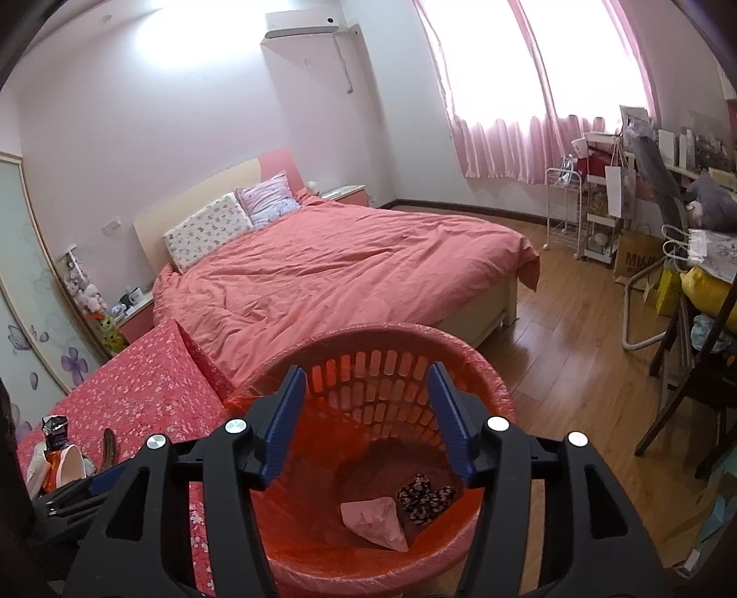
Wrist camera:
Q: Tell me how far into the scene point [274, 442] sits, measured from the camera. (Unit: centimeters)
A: It's about 8.0 centimeters away.
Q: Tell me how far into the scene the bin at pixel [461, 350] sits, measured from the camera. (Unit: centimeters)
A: It's about 24.6 centimeters away.
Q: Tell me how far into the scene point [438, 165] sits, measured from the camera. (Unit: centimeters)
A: It's about 241.5 centimeters away.
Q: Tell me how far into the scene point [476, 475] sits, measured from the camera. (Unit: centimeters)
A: It's about 6.4 centimeters away.
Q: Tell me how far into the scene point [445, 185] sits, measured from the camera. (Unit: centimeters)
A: It's about 248.4 centimeters away.
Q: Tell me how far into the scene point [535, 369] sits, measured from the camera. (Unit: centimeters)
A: It's about 95.4 centimeters away.
